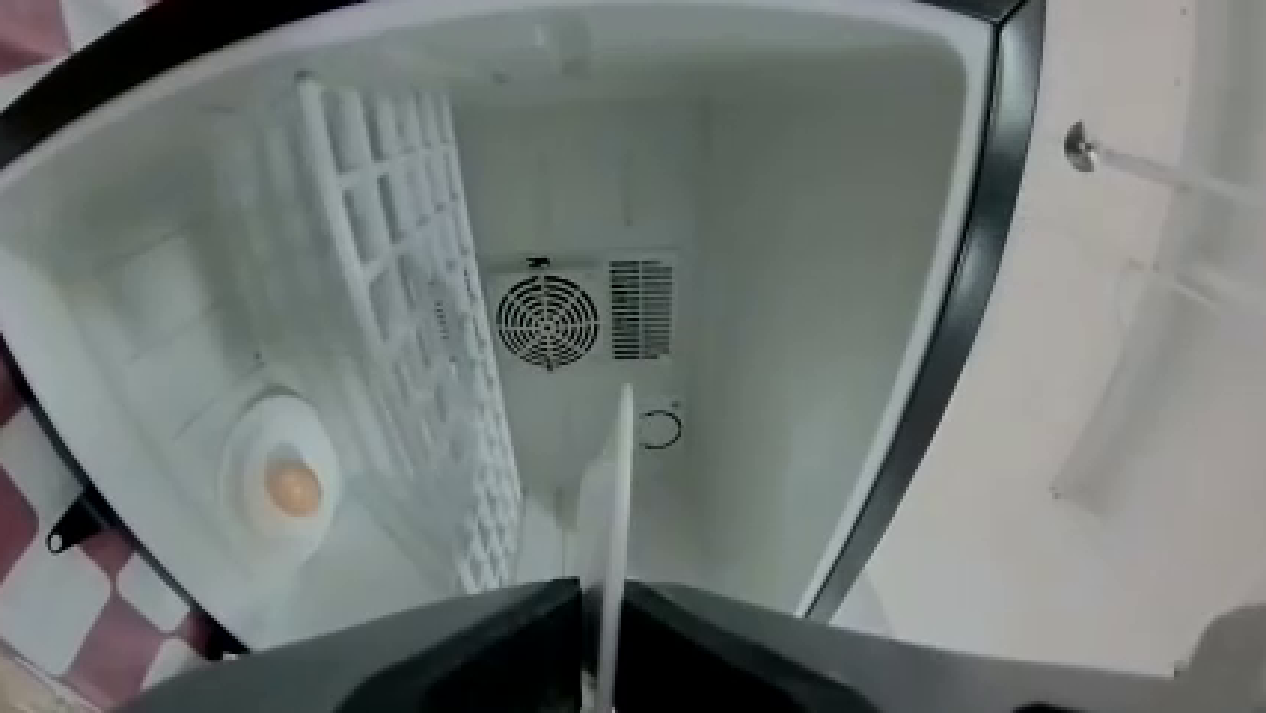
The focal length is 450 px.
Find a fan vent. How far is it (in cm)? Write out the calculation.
Pixel: (548, 319)
Opposite edges: (513, 285), (582, 355)
Size in pixels = sqrt((582 - 513)**2 + (355 - 285)**2) = 98 px
Physical size ~ 7.7 cm
Depth = focal length * physical size / size in pixels = 450 * 7.7 / 98 = 35.4 cm
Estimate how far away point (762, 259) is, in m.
0.24
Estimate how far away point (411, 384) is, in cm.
19.5
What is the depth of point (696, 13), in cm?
8.9
